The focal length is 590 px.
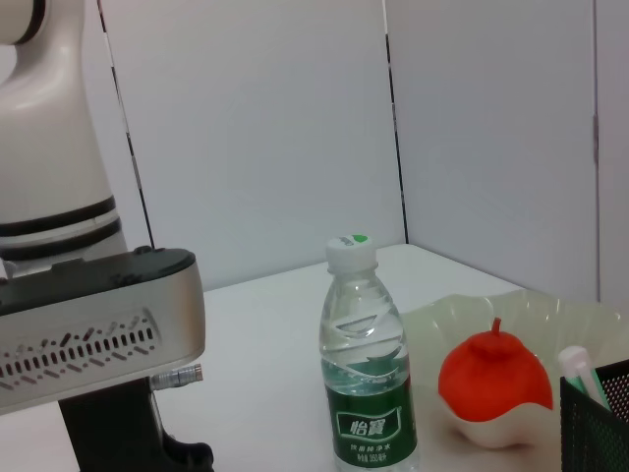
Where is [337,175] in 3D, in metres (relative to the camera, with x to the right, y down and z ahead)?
(0.025, -0.097, 0.929)

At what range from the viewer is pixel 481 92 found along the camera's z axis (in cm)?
73.2

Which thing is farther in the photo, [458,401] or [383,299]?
[458,401]

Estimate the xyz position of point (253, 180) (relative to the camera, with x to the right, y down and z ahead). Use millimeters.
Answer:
(-101, -85, 884)

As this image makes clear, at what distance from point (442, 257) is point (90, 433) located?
2.211 ft

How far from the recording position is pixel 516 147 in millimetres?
695

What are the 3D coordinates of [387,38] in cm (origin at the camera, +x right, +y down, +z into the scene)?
(10.0, -30.1, 90.5)

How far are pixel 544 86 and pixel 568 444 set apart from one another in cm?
42.3

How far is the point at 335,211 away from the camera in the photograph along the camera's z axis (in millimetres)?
941

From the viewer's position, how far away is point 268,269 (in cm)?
92.4

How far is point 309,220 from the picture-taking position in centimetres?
92.9

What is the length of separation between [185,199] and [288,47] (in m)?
0.263

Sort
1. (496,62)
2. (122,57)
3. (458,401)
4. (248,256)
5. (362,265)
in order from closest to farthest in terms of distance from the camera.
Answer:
(362,265)
(458,401)
(496,62)
(122,57)
(248,256)

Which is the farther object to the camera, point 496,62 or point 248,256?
point 248,256

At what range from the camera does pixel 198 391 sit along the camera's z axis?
0.592 m

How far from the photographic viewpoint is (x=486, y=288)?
29.73 inches

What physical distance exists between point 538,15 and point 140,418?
0.549m

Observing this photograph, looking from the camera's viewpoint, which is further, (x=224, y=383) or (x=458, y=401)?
(x=224, y=383)

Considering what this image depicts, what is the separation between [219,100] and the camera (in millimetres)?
841

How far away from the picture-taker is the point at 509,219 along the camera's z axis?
0.736m

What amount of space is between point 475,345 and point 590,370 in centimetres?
15.1

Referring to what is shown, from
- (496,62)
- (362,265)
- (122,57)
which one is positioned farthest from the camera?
(122,57)

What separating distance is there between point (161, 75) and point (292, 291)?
0.344 meters
